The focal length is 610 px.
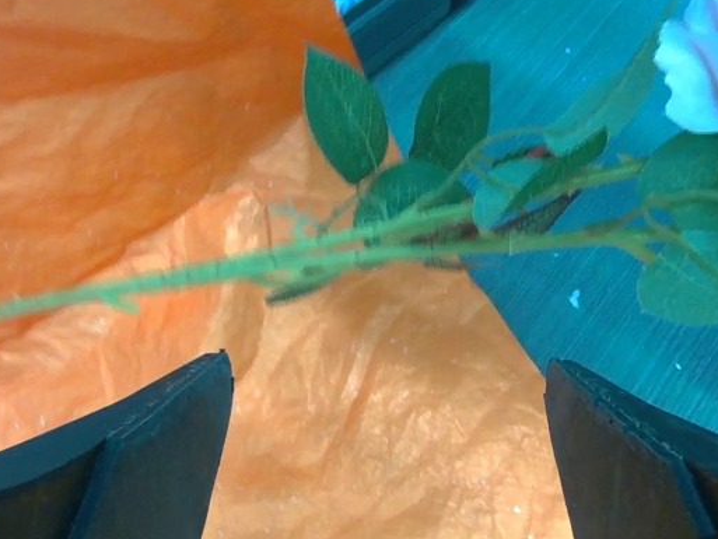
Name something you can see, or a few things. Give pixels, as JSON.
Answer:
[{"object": "long green stem", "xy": [224, 268]}]

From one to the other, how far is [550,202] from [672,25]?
4.8cm

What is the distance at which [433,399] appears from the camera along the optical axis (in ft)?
0.999

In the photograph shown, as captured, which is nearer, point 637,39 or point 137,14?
point 137,14

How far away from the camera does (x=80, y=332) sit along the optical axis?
1.043 feet

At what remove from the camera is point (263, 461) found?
29.8 cm

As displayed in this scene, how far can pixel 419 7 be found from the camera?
1.206 ft

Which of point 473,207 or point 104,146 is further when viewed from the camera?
point 104,146

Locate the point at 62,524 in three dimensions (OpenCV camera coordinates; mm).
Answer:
(-37, 32, 76)

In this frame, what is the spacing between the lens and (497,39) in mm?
394

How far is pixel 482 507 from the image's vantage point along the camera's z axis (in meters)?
0.283

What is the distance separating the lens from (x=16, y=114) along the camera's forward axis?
23.3 centimetres

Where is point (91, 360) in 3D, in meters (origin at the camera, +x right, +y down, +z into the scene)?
(-0.135, 0.047, 0.314)

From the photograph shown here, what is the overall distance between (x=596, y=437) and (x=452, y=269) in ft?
0.725

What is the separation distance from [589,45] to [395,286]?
0.210m

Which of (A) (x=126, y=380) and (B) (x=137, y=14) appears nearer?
(B) (x=137, y=14)

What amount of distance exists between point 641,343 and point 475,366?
0.294ft

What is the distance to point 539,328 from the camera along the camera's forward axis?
317 mm
